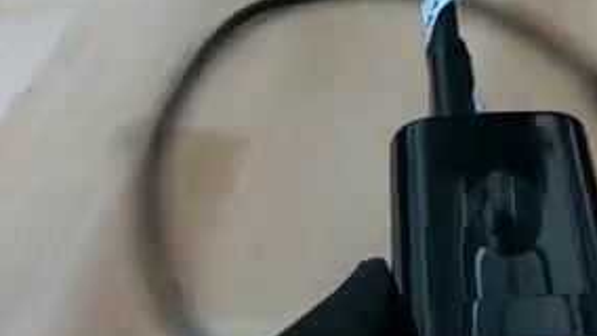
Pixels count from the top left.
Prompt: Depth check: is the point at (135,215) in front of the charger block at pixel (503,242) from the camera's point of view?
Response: no

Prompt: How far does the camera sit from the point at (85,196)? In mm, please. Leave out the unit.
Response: 262

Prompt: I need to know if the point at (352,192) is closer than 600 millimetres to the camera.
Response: yes

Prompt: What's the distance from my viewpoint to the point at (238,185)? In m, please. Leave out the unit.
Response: 0.257

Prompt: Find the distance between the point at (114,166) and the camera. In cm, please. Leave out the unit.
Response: 26.8

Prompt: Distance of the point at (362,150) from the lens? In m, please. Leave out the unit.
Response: 0.262

